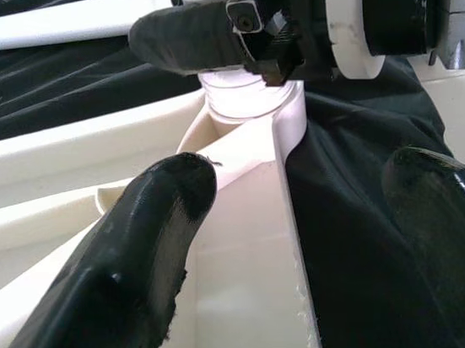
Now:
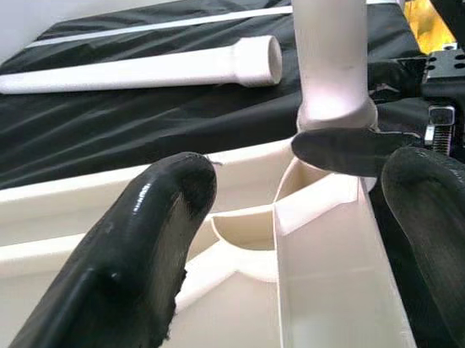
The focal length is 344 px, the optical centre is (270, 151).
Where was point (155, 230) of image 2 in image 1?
on the gripper
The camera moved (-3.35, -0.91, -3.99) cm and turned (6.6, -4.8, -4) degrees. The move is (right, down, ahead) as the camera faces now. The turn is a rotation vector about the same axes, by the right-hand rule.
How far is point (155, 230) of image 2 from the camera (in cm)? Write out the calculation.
Same point in image 1: it moves with the camera, so can't triangulate
Estimated depth ≈ 6.4 cm
